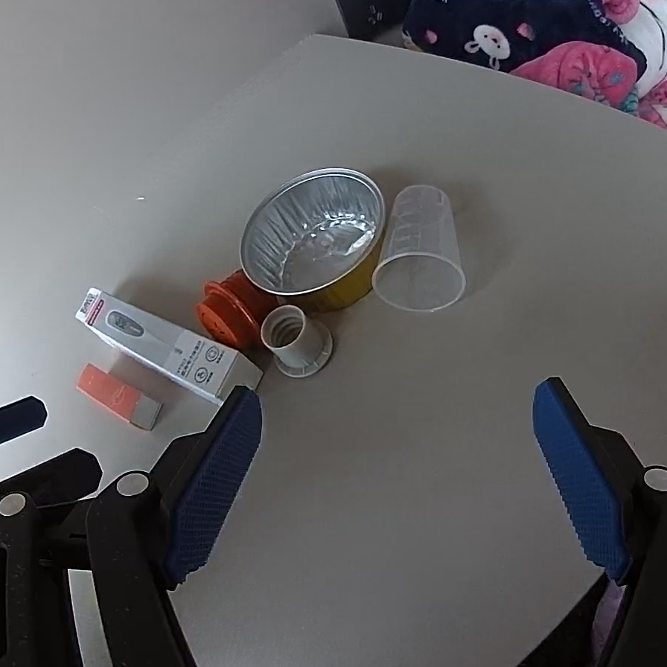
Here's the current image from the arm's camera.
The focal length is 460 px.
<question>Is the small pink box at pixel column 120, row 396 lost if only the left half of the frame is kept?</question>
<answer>no</answer>
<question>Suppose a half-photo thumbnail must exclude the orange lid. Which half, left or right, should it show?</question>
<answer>right</answer>
